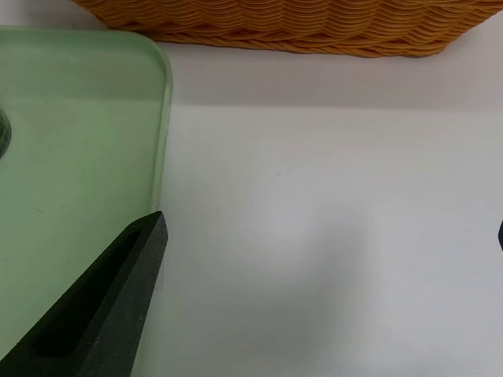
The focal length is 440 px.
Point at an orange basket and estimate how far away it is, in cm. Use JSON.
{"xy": [357, 27], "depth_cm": 24.9}
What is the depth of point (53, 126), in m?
0.259
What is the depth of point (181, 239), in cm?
24.4
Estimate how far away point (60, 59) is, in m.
0.272
